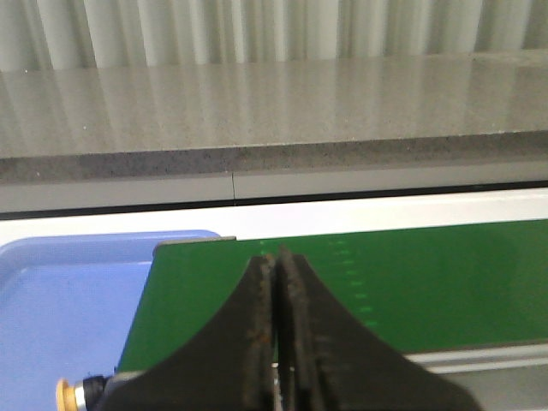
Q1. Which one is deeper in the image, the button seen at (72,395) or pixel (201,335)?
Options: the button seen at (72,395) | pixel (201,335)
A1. the button seen at (72,395)

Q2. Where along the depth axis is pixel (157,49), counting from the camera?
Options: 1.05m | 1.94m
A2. 1.05m

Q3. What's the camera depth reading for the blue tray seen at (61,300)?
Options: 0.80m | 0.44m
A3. 0.44m

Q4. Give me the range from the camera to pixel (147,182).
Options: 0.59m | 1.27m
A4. 0.59m

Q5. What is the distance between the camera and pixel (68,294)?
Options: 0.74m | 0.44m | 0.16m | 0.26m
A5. 0.44m

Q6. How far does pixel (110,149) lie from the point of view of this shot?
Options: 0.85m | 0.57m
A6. 0.57m

